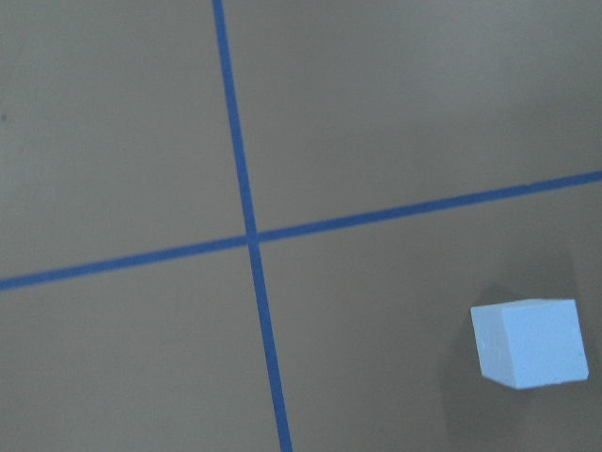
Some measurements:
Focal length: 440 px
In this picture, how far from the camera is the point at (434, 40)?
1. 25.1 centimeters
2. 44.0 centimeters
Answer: 2. 44.0 centimeters
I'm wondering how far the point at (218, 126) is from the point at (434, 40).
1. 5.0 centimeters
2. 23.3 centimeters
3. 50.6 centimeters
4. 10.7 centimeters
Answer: 2. 23.3 centimeters
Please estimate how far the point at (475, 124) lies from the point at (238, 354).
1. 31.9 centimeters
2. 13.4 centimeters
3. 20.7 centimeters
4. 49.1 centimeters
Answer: 1. 31.9 centimeters
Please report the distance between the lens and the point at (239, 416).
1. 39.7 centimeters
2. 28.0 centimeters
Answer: 1. 39.7 centimeters
